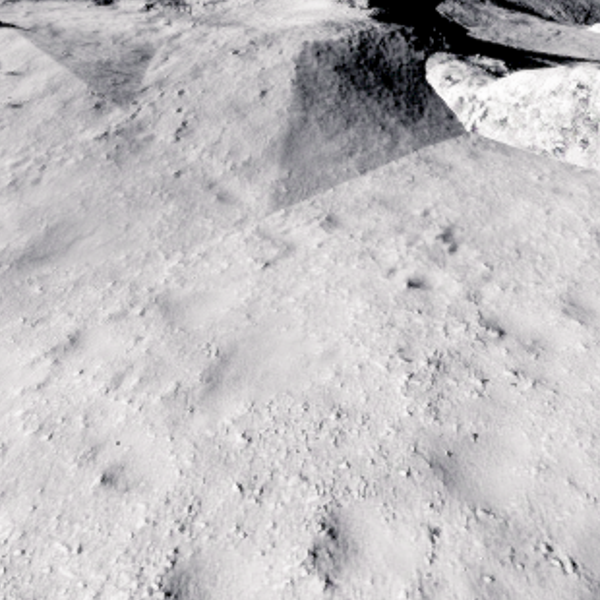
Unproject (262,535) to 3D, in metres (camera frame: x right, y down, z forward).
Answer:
(-0.22, 1.76, 5.38)

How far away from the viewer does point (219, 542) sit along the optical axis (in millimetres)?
5392

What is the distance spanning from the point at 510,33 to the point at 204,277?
1265 inches

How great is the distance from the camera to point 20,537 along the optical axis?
18.9ft

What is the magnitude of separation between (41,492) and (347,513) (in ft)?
8.62

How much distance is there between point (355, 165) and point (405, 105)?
2974 millimetres

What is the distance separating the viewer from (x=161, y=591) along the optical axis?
16.9ft

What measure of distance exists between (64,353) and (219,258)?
8.12ft

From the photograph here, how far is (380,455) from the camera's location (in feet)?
19.2

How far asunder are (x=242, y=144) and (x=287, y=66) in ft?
9.86

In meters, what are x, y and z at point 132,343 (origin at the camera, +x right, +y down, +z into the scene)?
(-1.85, 0.41, 7.91)

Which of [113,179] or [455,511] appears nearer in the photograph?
[455,511]

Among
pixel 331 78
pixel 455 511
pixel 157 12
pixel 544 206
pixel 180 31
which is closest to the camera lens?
pixel 455 511

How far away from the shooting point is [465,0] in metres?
44.3

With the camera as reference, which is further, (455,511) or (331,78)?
(331,78)

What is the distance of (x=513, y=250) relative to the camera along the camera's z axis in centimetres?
878

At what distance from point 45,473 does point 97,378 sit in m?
1.28

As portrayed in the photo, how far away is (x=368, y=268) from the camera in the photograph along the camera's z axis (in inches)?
347

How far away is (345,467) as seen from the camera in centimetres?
581

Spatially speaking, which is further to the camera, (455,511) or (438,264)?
(438,264)

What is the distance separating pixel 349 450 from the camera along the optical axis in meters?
5.98

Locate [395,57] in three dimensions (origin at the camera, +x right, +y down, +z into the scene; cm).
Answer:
(250, -644, 1544)

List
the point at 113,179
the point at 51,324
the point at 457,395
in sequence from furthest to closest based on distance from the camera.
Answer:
the point at 113,179, the point at 51,324, the point at 457,395
